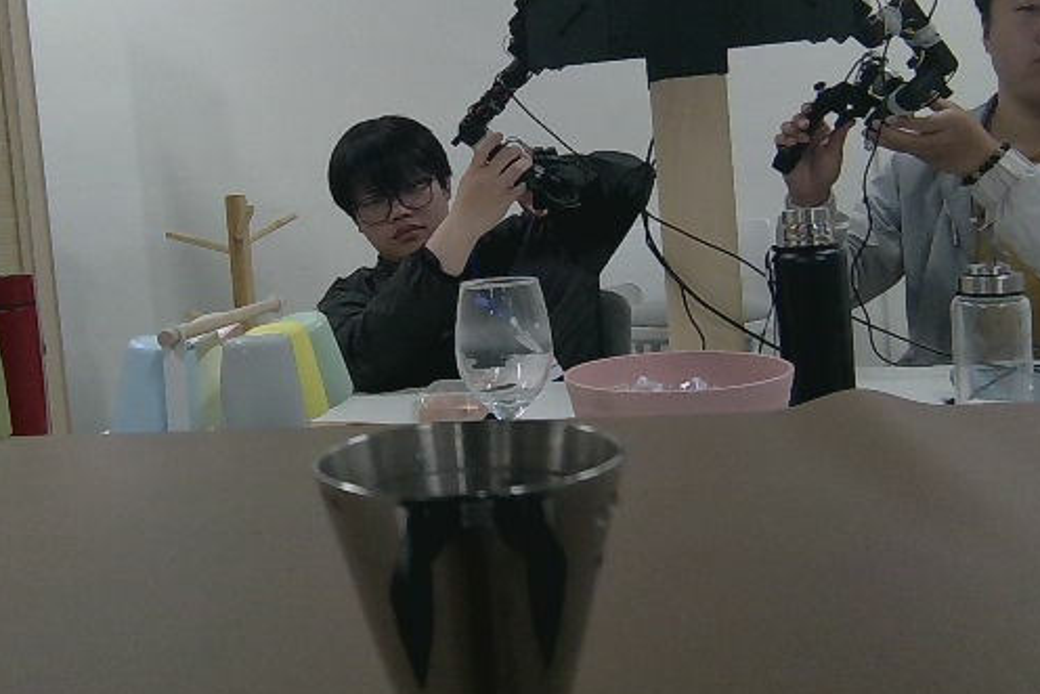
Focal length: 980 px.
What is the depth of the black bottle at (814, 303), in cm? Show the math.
Actual span ≈ 7.0 cm
Edges: (777, 308), (850, 299)
Span in pixels = √((850 - 777)² + (308 - 299)²) = 74 px
Distance = focal length · actual span / span in pixels = 980 · 7.0 / 74 = 92.7 cm
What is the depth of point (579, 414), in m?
0.839
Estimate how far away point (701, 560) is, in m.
0.403
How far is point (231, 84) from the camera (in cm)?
270.2
